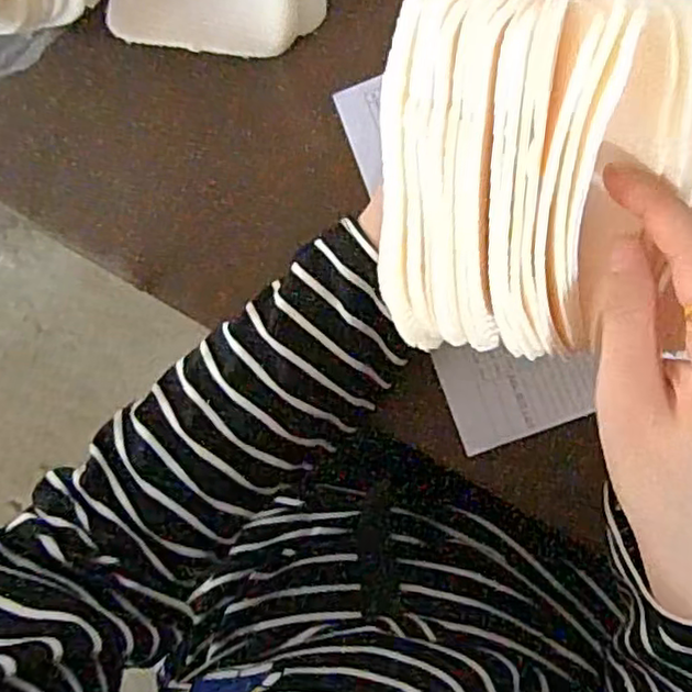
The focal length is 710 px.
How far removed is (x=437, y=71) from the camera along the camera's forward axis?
22.0 centimetres

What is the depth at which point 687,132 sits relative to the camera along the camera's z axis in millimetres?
213

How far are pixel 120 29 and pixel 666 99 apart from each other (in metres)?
0.284

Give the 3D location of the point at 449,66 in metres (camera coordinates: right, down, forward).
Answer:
(0.035, -0.093, 0.218)

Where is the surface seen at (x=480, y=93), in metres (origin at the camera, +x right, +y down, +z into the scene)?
(0.045, -0.084, 0.218)

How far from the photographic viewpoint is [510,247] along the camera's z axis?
24.7 centimetres

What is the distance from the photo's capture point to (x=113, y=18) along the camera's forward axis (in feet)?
1.198

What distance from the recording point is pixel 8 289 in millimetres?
1171

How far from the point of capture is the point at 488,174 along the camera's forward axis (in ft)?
0.762

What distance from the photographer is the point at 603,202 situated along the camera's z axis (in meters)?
0.240

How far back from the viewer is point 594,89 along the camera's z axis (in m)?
0.204

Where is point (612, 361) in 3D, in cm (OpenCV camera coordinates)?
(9.4, 0.4, 23.7)

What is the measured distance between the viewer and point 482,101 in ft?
0.719
